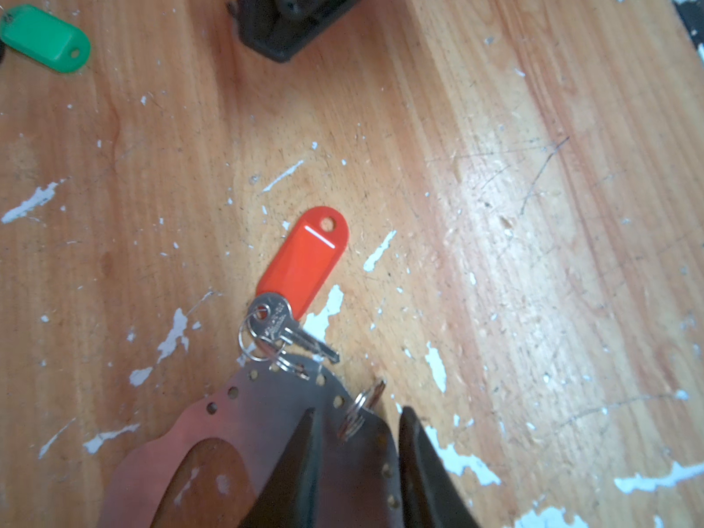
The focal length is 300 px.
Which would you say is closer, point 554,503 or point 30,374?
point 554,503

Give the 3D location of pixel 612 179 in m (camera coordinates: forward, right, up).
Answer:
(0.116, 0.104, 0.032)

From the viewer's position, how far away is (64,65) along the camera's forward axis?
0.141 metres

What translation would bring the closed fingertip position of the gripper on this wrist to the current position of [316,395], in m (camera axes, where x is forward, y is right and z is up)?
(0.018, -0.015, 0.001)

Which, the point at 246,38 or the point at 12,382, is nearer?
the point at 246,38

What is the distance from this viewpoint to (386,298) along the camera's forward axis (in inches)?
4.63

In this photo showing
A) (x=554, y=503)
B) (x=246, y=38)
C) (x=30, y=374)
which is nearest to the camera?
(x=246, y=38)

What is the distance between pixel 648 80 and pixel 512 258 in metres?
0.092

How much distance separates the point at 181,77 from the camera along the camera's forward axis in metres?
0.137

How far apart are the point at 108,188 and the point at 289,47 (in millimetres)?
106

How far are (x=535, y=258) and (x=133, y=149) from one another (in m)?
0.178

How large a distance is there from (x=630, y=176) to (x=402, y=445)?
0.129 metres

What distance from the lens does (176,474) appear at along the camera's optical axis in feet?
0.383

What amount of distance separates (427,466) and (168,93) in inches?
6.70

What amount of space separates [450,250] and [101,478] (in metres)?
0.160

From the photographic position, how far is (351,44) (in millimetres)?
131

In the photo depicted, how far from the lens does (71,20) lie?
145 mm

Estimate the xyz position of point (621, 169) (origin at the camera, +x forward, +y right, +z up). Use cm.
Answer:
(11.6, 10.8, 3.5)

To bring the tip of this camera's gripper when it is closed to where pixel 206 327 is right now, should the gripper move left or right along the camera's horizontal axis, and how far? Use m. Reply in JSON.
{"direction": "left", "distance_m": 0.061}

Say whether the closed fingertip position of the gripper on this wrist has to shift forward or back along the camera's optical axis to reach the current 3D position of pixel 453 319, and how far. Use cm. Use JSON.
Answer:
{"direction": "forward", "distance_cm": 1.8}

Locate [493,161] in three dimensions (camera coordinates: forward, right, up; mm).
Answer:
(120, 58, 40)

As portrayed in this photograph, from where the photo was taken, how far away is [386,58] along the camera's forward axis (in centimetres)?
12.9

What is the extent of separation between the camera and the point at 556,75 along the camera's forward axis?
122mm

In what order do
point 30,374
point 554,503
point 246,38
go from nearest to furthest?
1. point 246,38
2. point 554,503
3. point 30,374

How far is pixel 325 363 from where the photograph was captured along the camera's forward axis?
117 mm

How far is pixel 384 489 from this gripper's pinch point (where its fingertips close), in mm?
33
